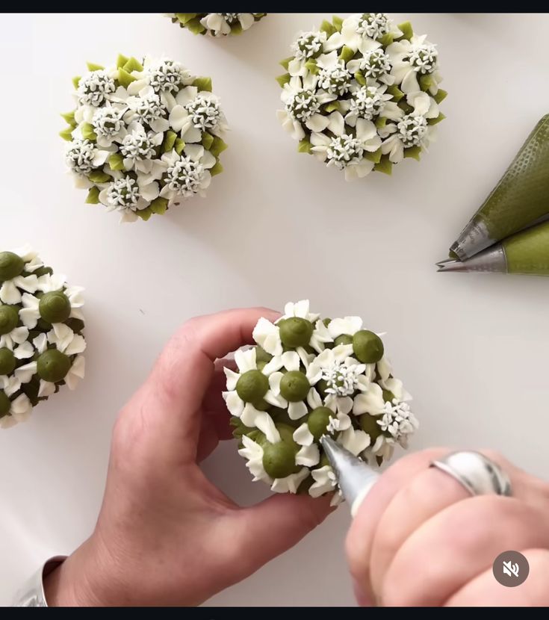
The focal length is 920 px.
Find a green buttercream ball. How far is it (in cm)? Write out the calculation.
Location: (280, 459)
Edges: (273, 477), (286, 440)
Apparent size = sqrt((286 - 273)^2 + (477 - 440)^2) = 39 px
Actual size: about 1.4 cm
Depth = focal length * actual size / apparent size = 920 * 1.4 / 39 = 33.0 cm
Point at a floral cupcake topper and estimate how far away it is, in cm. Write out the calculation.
Location: (314, 399)
Edges: (235, 436), (389, 363)
Apparent size = sqrt((389 - 235)^2 + (436 - 363)^2) = 170 px
Actual size: about 6.2 cm
Depth = focal length * actual size / apparent size = 920 * 6.2 / 170 = 33.6 cm
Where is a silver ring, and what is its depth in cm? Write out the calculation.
Location: (475, 473)
Edges: (432, 461), (511, 488)
Apparent size = sqrt((511 - 432)^2 + (488 - 461)^2) = 83 px
Actual size: about 2.3 cm
Depth = focal length * actual size / apparent size = 920 * 2.3 / 83 = 25.5 cm
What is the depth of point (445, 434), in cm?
42.6
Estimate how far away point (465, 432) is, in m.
0.426
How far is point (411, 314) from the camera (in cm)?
42.7
